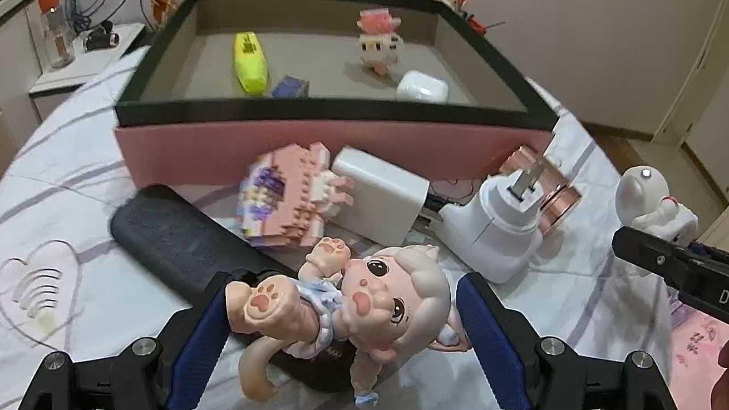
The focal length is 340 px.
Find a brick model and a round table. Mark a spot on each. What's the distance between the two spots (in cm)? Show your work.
Brick model: pixel (286, 198), depth ≈ 15.5 cm
Round table: pixel (75, 220), depth ≈ 15.3 cm
Difference across the image ≈ 13.0 cm
Depth difference = 15.5 - 15.3 = 0.2 cm
Straight-line distance = √(difference across the image² + depth difference²) = √(13.0² + 0.2²) = 13.0 cm
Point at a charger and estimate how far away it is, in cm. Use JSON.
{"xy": [380, 193], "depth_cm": 16.4}
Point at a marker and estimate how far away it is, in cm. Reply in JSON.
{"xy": [249, 71], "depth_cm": 24.4}
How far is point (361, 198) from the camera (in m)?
0.169
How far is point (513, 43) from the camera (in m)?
1.300
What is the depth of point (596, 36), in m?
1.298
